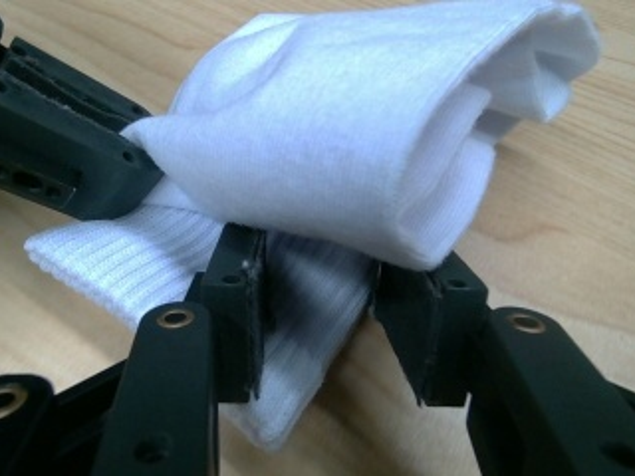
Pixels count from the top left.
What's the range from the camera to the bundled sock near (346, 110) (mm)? 60
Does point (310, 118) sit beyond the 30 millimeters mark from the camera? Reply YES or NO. YES
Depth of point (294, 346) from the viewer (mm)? 85
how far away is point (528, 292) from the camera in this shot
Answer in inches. 4.5
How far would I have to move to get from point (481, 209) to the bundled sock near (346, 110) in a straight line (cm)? 7.9
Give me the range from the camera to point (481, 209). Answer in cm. 12.6
